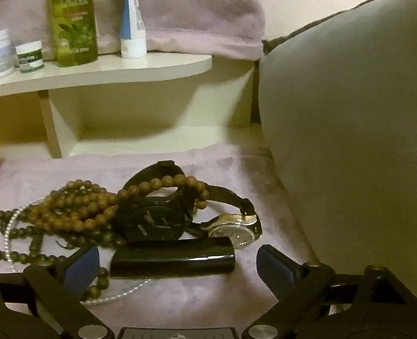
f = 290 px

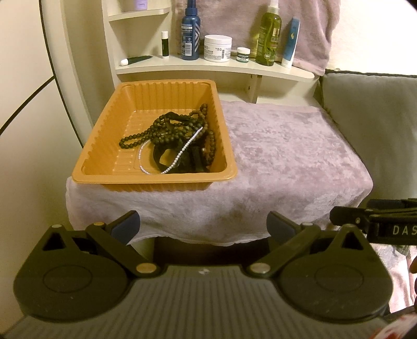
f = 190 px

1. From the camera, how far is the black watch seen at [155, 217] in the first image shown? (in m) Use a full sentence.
Measured from the camera, the black watch seen at [155, 217] in the first image shown is 0.182 metres away.
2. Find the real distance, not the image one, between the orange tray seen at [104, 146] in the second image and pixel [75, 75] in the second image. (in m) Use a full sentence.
In the real scene, the orange tray seen at [104, 146] in the second image and pixel [75, 75] in the second image are separated by 0.305 metres, point to point.
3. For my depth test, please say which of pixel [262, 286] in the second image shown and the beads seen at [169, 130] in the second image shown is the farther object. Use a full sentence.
Of pixel [262, 286] in the second image shown and the beads seen at [169, 130] in the second image shown, the one with the larger depth is the beads seen at [169, 130] in the second image shown.
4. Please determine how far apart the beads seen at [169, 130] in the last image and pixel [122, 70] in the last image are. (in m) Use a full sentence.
The beads seen at [169, 130] in the last image and pixel [122, 70] in the last image sit about 0.199 metres from each other.
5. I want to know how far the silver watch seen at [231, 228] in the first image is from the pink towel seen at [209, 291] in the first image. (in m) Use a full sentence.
The actual distance between the silver watch seen at [231, 228] in the first image and the pink towel seen at [209, 291] in the first image is close to 0.042 metres.
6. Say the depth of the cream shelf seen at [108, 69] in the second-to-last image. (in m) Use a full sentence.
From where the picture was taken, the cream shelf seen at [108, 69] in the second-to-last image is about 0.242 metres away.
